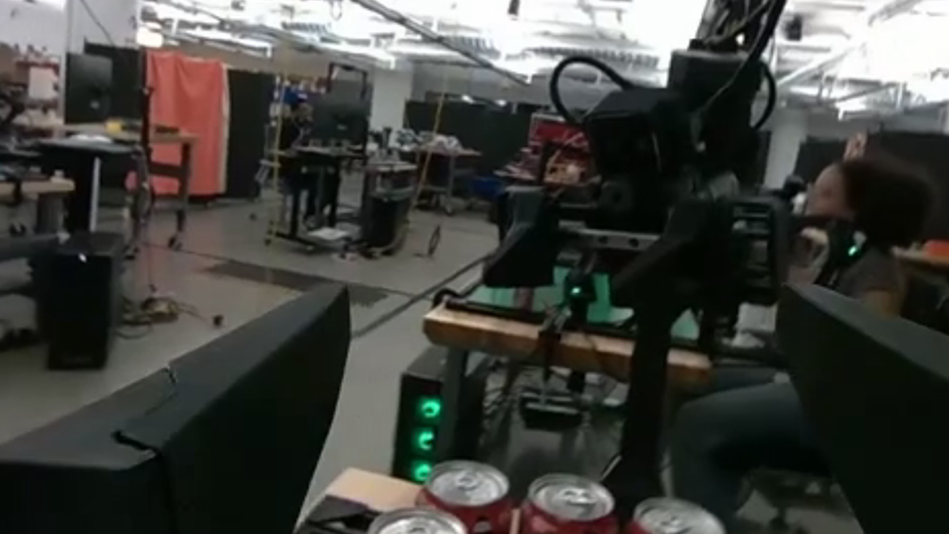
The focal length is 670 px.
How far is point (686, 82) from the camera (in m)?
0.427
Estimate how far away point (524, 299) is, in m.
2.063
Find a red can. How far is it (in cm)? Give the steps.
Location: (571, 502)
Endpoints: (527, 500), (616, 523)
Size in the image = √((616 - 527)² + (523 - 500)²) = 92 px
True size ≈ 5.8 cm
Depth = focal length · true size / size in the image = 670 · 5.8 / 92 = 42.2 cm
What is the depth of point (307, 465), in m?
0.090
